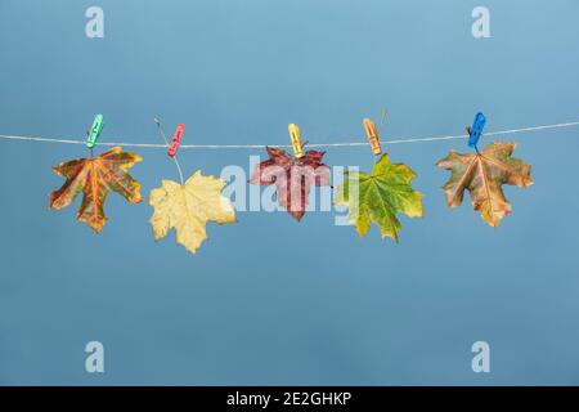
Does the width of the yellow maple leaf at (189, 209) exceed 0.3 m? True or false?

false

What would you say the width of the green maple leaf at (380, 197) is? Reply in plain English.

I'd say 0.13 m.

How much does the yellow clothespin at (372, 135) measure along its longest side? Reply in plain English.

around 0.06 m

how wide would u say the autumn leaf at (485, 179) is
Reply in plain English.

roughly 0.13 m

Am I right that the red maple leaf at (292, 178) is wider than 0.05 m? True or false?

true

